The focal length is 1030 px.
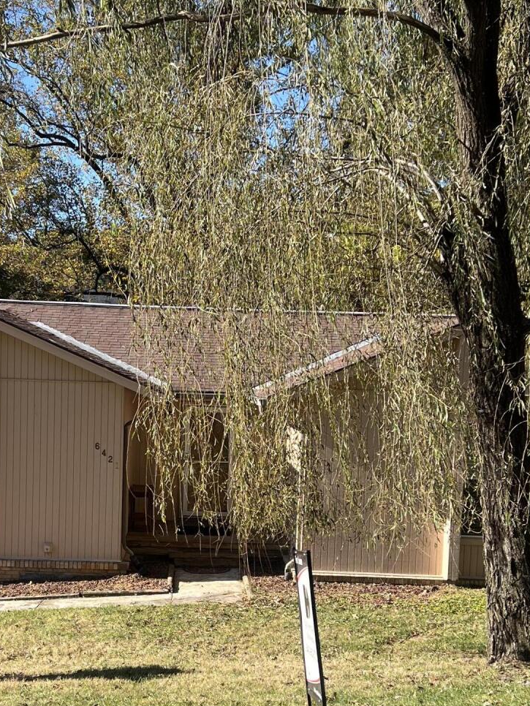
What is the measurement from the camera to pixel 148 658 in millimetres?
9783

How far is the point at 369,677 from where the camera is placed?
8234 millimetres

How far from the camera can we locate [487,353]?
8.38 metres

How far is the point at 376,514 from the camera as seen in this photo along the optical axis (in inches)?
370

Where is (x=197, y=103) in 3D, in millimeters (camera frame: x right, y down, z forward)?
(-492, -1781, 7693)

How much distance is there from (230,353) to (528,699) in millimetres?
3266

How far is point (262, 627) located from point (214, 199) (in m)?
6.01

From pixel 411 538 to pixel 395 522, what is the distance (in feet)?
18.3

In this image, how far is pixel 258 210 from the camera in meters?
7.60

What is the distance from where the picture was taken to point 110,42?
866 centimetres

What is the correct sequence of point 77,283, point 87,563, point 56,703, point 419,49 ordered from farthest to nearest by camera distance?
point 77,283 → point 87,563 → point 419,49 → point 56,703

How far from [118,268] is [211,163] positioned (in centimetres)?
1830

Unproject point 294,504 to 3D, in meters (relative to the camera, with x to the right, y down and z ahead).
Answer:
(0.27, 1.38, 9.33)

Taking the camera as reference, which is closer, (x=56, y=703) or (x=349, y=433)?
(x=56, y=703)

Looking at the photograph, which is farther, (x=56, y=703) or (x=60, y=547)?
(x=60, y=547)

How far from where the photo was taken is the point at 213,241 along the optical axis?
25.0 ft

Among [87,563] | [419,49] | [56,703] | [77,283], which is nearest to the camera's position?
[56,703]

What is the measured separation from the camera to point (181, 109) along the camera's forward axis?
782 cm

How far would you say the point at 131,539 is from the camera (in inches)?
759

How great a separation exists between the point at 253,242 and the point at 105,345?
10.6 meters

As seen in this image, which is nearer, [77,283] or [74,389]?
[74,389]

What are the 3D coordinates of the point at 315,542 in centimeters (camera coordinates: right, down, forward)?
(73, 275, 1481)

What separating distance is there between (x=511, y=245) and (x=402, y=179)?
4.43ft
